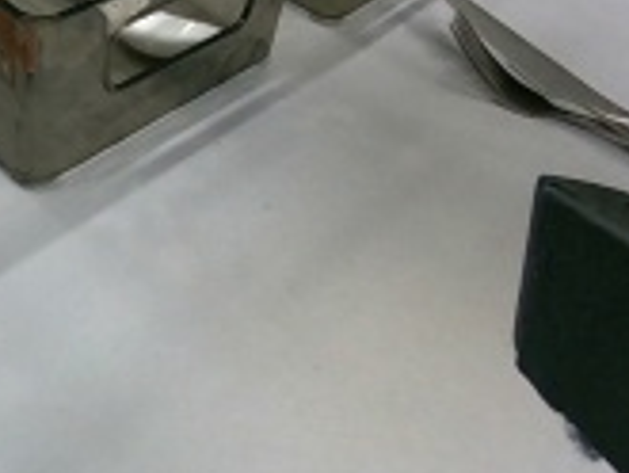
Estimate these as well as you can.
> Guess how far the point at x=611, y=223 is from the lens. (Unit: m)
Depth: 0.09 m.
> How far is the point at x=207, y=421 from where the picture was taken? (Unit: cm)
Somewhere near 25 cm.
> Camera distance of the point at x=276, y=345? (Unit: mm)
Somewhere near 280 mm.
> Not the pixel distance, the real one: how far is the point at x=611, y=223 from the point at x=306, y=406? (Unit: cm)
About 19 cm.
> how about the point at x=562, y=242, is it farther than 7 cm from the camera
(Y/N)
Y
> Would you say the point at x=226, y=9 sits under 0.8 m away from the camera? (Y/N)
Y
